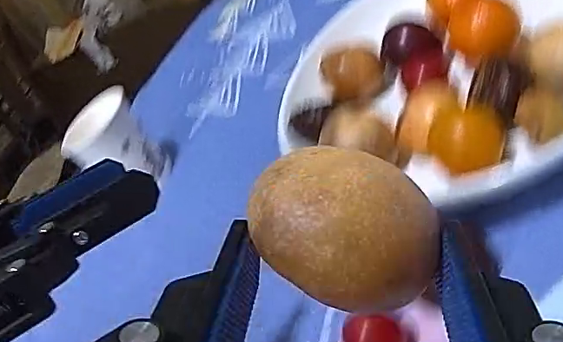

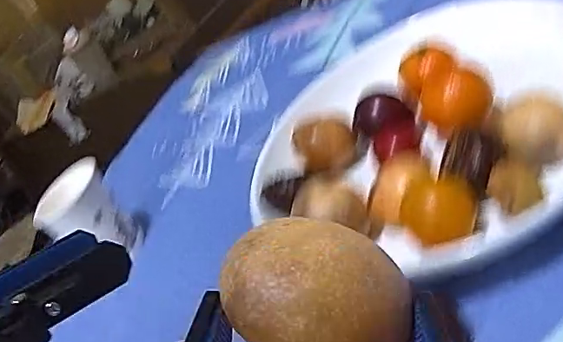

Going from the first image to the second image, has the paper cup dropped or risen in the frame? dropped
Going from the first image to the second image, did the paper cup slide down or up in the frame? down
